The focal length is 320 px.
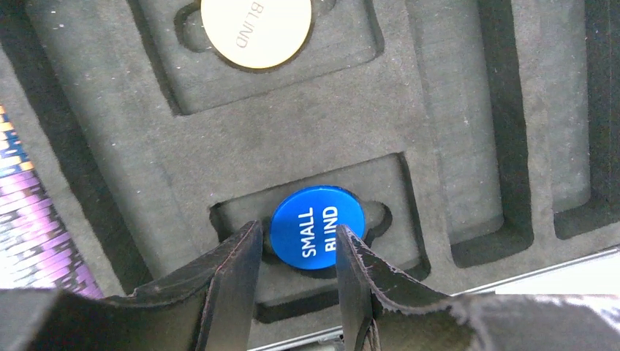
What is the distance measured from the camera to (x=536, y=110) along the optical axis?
5.39 inches

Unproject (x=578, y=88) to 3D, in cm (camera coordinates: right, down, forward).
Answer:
(13.5, -4.5, 15.9)

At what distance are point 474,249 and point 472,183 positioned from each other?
3.5 cm

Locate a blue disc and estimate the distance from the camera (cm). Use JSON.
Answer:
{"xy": [316, 227], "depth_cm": 15.6}

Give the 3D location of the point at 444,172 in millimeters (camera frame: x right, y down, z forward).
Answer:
(68, -2, 165)

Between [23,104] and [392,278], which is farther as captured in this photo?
[23,104]

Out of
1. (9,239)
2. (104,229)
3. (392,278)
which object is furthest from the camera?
(104,229)

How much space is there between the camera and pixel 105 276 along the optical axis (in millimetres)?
147

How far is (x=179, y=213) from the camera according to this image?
164mm

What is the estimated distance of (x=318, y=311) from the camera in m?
0.16

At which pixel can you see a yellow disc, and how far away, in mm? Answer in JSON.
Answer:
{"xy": [256, 29], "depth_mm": 140}

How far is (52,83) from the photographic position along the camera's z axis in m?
0.14

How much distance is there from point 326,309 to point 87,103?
153 millimetres

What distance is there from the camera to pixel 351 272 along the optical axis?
9.0 cm

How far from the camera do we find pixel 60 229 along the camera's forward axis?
13.7 cm

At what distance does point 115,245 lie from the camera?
15.1 centimetres

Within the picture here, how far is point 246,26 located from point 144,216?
10.7 centimetres

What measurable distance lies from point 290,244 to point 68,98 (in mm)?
126

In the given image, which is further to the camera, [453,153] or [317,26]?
[453,153]
